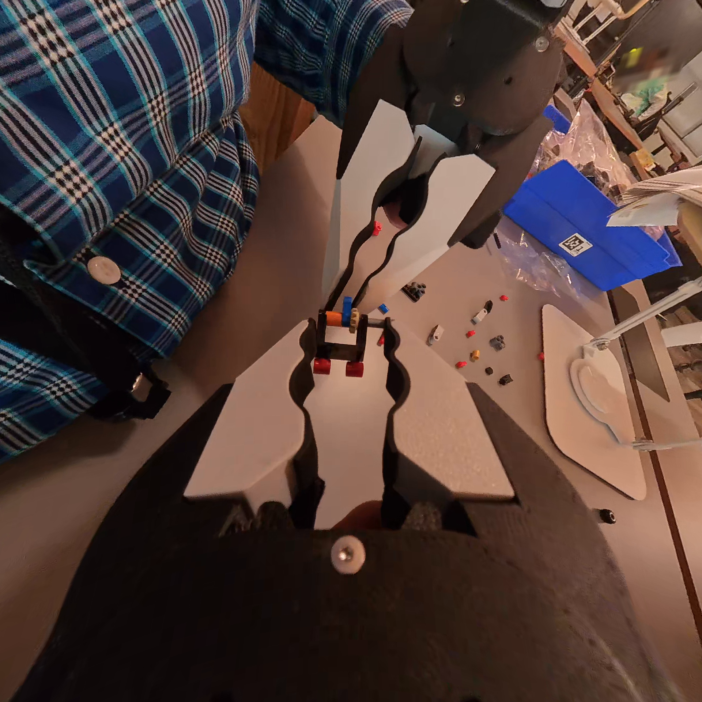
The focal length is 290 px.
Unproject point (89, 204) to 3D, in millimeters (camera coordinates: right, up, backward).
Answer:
(-67, 38, -75)

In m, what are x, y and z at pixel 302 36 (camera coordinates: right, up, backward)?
(-0.033, 0.215, -0.202)

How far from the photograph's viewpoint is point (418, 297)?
0.974 ft

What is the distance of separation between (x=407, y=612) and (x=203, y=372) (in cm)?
17.3

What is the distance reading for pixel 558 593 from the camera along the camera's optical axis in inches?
1.90

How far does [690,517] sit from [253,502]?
0.575m

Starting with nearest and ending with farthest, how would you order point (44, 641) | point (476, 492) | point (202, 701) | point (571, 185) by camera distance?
point (202, 701), point (476, 492), point (44, 641), point (571, 185)

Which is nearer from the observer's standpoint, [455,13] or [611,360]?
[455,13]

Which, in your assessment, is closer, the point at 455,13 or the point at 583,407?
the point at 455,13

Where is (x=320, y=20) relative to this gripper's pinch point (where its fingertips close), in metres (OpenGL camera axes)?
(-0.020, 0.201, -0.040)

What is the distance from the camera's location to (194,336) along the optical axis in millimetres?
189

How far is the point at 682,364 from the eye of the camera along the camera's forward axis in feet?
8.675

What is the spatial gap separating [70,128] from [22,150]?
1.2 centimetres

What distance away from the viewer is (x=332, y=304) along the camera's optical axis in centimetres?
15.1

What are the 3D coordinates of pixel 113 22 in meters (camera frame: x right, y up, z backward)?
(-0.056, 0.077, -0.069)

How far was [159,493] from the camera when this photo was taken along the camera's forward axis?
0.062 m

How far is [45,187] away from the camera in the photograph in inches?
2.61

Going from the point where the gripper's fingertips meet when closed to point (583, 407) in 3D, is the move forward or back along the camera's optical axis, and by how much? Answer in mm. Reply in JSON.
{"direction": "forward", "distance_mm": 204}

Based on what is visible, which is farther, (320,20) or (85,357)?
(320,20)

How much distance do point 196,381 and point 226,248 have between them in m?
0.081

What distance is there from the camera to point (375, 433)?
0.220 meters

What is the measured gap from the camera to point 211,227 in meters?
0.153

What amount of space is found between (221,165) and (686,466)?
66.3cm

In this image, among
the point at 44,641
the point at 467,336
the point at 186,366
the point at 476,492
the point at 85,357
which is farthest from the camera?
the point at 467,336

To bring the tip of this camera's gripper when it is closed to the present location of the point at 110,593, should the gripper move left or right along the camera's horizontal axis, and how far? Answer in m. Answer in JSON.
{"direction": "left", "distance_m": 0.040}

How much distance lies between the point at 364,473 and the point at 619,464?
33.4 centimetres

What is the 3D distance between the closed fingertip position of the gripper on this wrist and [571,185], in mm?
470
